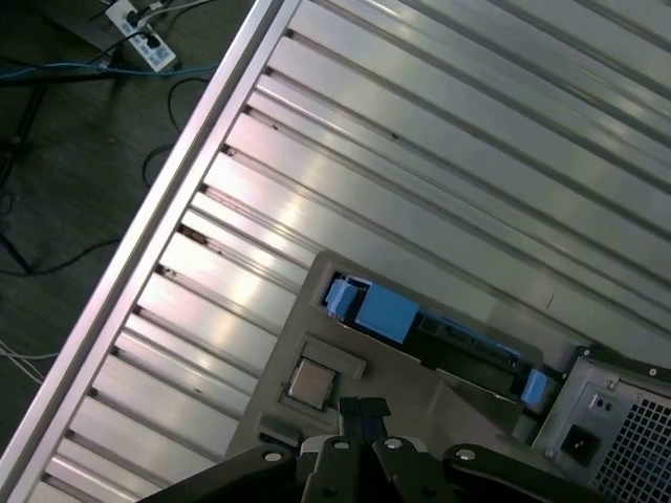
- I need the depth offset of pixel (157,55) relative to pixel (458,85), please.
- Relative to the camera, pixel (157,55) is deeper than pixel (458,85) by 81.7 cm.
- Check if pixel (60,235) is closer to camera than pixel (580,391).
- Nope
- Can you tell if pixel (118,325) is more than 20 cm away from the camera?
- Yep
- From where this photo was taken, how far away is pixel (569,209)?
- From where the picture was taken, pixel (569,209) is about 37.3 cm away.
- depth from camera for pixel (493,65)
- From the viewpoint of this photo, pixel (493,65) is 37.7 cm away.
- Pixel (569,209) from pixel (118,325), distance?
- Between pixel (569,209) and pixel (118,325), the distance is 41.2 cm.
